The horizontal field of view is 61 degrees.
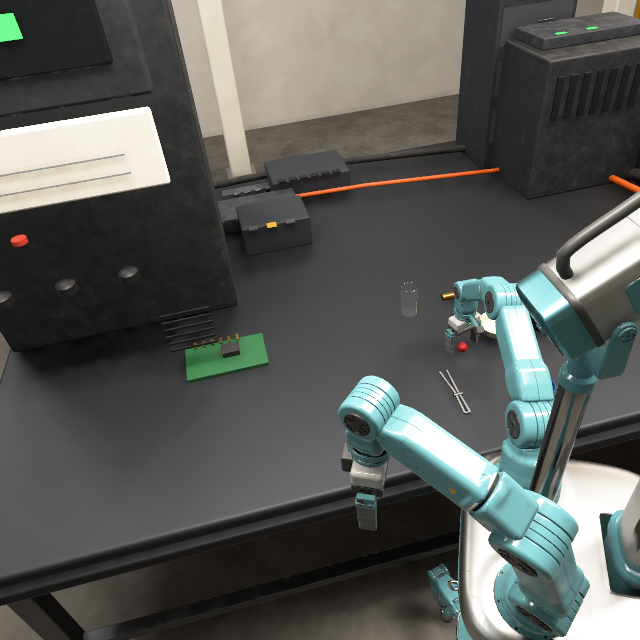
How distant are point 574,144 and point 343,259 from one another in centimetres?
115.9

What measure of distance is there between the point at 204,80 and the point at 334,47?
1.369m

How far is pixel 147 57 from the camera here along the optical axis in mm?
1530

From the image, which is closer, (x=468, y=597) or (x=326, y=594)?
(x=468, y=597)

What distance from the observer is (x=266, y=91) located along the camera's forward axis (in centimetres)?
571.1

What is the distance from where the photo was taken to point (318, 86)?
228.38 inches

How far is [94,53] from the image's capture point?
4.080 feet

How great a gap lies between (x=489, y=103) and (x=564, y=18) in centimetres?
45.4

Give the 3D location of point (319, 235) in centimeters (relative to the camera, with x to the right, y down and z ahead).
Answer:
(-0.2, -38.5, 248.7)

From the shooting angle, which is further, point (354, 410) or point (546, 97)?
point (546, 97)

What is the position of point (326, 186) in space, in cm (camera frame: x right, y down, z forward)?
(3.3, -67.5, 276.1)

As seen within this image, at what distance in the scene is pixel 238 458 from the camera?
5.188 ft

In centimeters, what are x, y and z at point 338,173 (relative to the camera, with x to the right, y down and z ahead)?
(9.3, -73.3, 273.2)

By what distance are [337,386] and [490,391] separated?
47.7 cm

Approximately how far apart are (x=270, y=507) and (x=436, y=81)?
575.5 cm

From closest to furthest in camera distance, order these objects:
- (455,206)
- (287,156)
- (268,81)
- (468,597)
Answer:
1. (468,597)
2. (455,206)
3. (287,156)
4. (268,81)

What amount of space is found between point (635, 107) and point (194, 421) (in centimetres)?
226.2

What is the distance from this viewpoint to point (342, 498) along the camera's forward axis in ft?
4.886

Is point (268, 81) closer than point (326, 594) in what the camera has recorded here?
No

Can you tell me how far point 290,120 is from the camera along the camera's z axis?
19.536 feet

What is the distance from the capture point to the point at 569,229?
2345 mm

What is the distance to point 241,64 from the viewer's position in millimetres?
5496

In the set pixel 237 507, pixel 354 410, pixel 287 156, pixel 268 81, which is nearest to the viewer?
pixel 354 410
